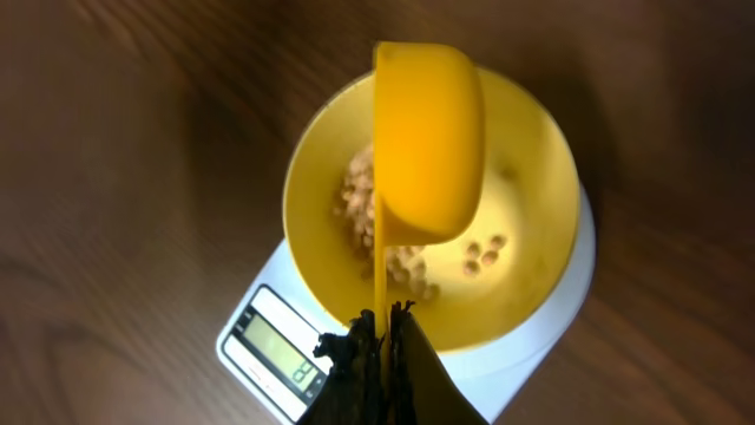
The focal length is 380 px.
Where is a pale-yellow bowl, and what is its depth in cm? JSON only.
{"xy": [527, 210], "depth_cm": 17.6}
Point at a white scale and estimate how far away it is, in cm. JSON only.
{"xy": [266, 344], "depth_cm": 23.1}
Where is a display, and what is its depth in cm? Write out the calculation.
Pixel: (295, 366)
Opposite edges: (249, 324), (310, 381)
Size in the image = sqrt((310 - 249)^2 + (381 - 324)^2) = 83 px
True size ≈ 5.1 cm
Distance from the camera = focal length * true size / size in the image = 380 * 5.1 / 83 = 23.3 cm
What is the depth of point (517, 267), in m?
0.17
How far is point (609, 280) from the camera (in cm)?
20.9
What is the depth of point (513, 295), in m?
0.16
